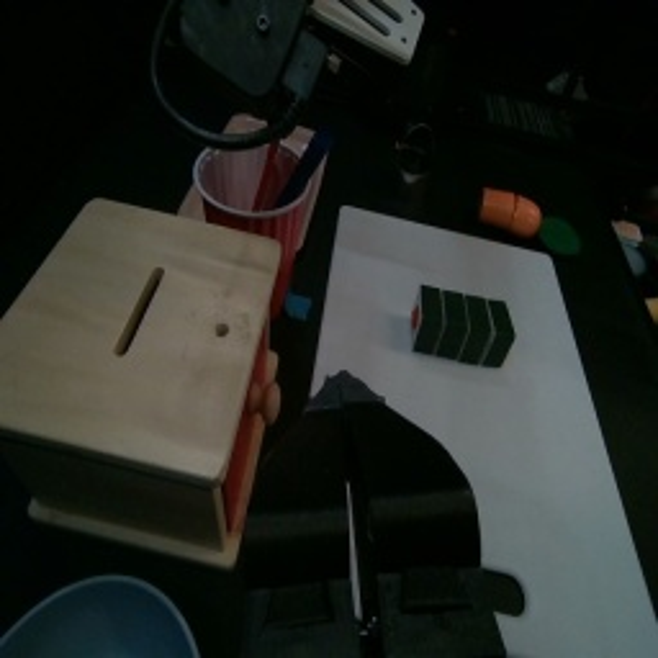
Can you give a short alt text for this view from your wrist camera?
A dimly lit dark tabletop with a wooden box, a cup holding pen-like items, and a striped green object on a white board.
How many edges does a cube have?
Twelve edges
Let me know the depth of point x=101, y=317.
About 198 millimetres
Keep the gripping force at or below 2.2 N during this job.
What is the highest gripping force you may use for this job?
The highest gripping force allowed is 2.2 N.
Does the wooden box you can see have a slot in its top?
Yes, there is a narrow slot cut into the top of the wooden box.
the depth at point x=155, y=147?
About 468 millimetres
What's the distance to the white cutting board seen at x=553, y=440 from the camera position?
About 316 millimetres
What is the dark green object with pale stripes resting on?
It is resting on the flat white board.
